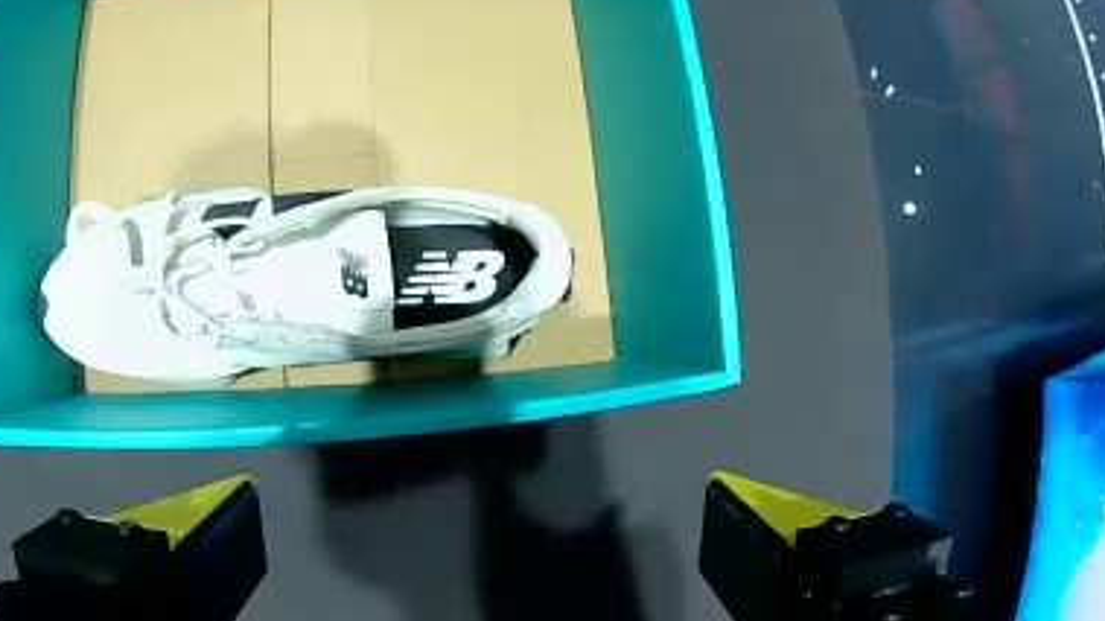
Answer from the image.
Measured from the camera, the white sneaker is 271 millimetres away.
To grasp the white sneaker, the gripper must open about 75 millimetres.
